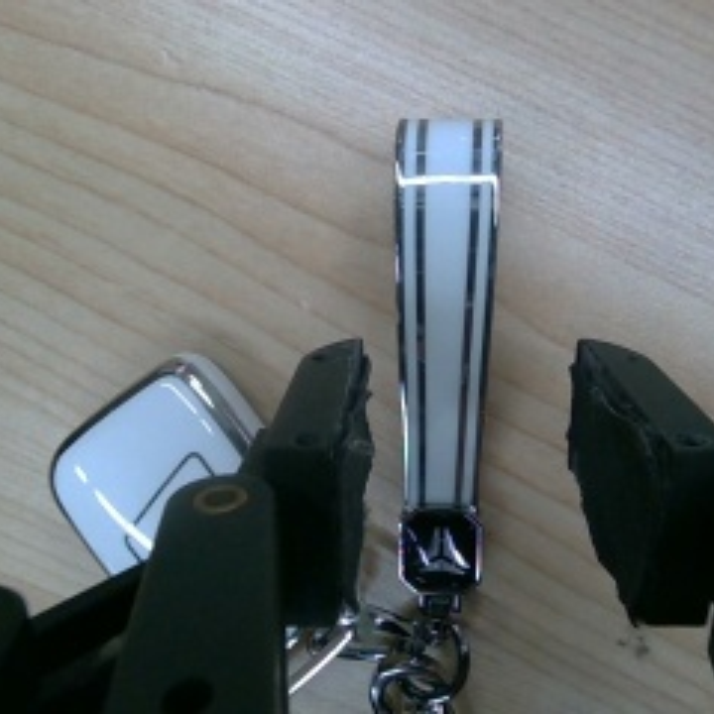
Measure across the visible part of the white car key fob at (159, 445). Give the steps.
True size ≈ 4.1 cm
Edge pixels: (74, 530), (226, 379)
Size in pixels = √((226 − 74)² + (530 − 379)²) = 214 px
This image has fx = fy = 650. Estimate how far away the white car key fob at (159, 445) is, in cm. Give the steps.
Distance = focal length × true size / size in pixels = 650 × 4.1 / 214 = 12.5 cm
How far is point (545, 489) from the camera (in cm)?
13.2
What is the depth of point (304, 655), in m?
0.135
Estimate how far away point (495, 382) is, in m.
0.130
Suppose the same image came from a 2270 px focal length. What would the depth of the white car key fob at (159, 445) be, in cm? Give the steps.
Distance = focal length × true size / size in pixels = 2270 × 4.1 / 214 = 43.5 cm
